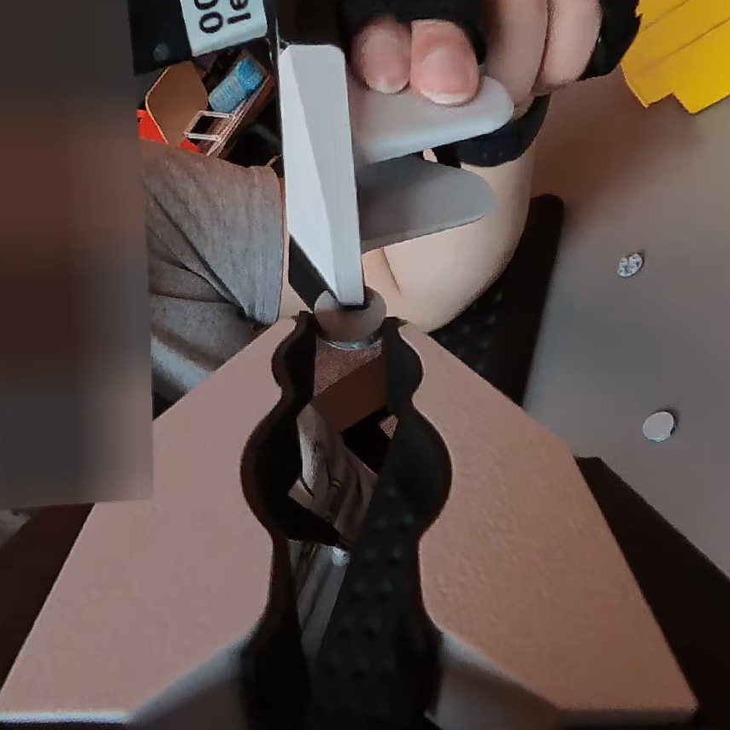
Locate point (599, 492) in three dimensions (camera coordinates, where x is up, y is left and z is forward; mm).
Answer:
(-16, -30, 88)

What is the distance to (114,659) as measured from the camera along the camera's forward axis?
6.8 centimetres

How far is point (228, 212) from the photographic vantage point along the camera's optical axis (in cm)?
46.2

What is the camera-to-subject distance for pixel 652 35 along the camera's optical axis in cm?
44.0

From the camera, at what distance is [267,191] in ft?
1.548

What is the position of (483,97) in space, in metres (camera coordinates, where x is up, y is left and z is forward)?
(0.067, -0.030, 0.175)

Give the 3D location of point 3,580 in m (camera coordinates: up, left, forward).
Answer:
(-0.024, 0.040, 0.076)

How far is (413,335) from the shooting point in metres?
0.124

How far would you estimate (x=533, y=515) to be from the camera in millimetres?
85

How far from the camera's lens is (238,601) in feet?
0.241

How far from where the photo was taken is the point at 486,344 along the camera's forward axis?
456 mm

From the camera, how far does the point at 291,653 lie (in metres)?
0.440
